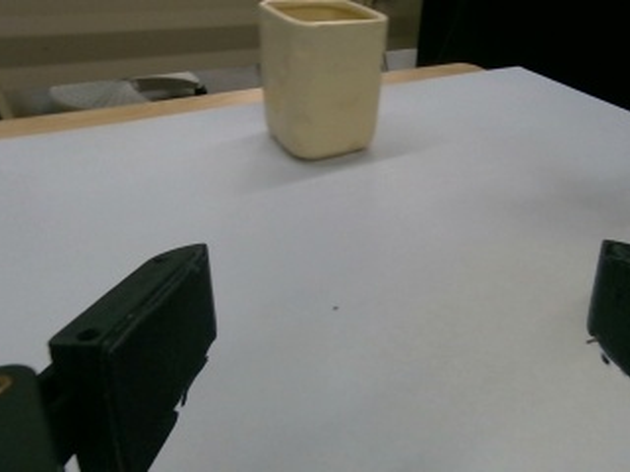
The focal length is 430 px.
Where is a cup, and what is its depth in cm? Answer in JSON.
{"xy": [323, 34], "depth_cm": 29.5}
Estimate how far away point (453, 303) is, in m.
0.24
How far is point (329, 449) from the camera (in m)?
0.17
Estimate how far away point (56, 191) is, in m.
0.30
